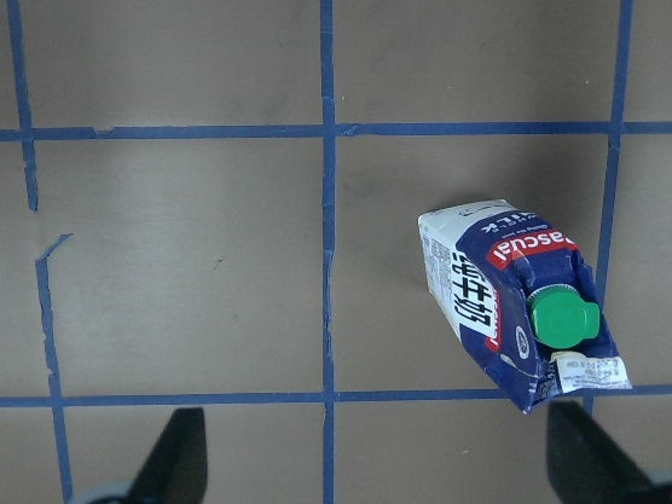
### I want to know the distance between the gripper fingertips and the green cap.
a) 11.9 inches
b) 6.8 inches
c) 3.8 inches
b) 6.8 inches

